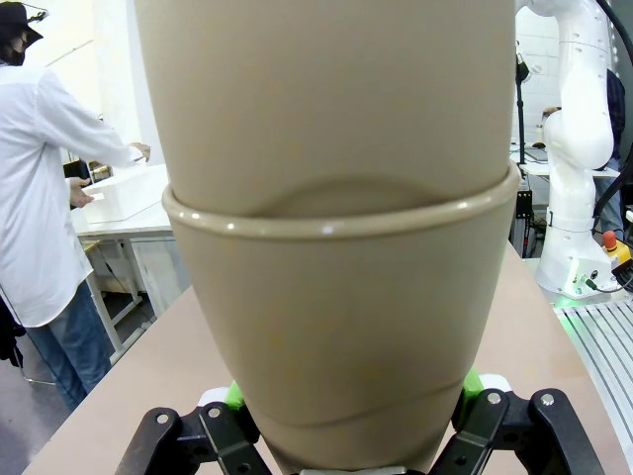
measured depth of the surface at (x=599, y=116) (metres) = 0.48
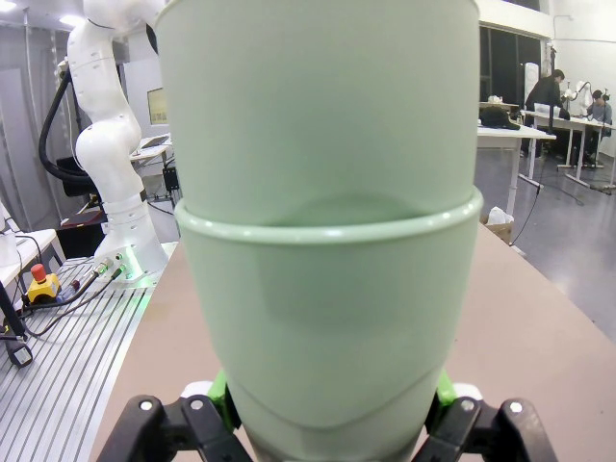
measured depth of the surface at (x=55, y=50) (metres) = 3.06
